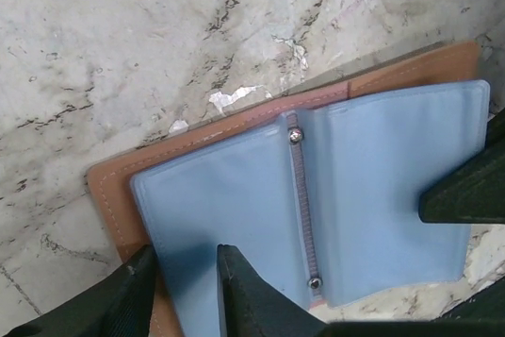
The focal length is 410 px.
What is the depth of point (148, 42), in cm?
12.8
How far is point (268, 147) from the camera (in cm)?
14.9
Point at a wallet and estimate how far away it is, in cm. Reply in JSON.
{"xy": [445, 64], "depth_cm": 16.7}
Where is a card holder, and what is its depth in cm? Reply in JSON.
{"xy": [381, 143], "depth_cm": 15.2}
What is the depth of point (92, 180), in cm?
13.5
